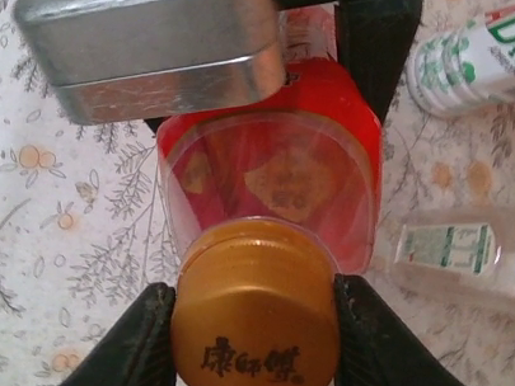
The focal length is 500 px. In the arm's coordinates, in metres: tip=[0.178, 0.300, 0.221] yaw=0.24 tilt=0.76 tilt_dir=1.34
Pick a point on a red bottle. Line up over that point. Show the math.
Red bottle: pixel (271, 164)
Spot straight below the gripper: (251, 303)
Offset right in the image ≈ 0.008 m
Offset up in the image ≈ 0.028 m
Image right, in the arm's axes = (cos(yaw), sin(yaw)) = (cos(0.24), sin(0.24)) = (0.971, 0.238)
Image up, in the arm's axes = (-sin(yaw), cos(yaw)) = (-0.238, 0.971)
Move = offset right × image right + offset up × image up = 0.008 × (0.971, 0.238) + 0.028 × (-0.238, 0.971) = (0.001, 0.029) m
Goal = tip + move = (0.178, 0.300) + (0.001, 0.029) = (0.179, 0.329) m
Distance to move = √(0.001² + 0.029²) = 0.029 m
Already lined up (within 0.02 m)? 0.029 ≥ 0.02, so no
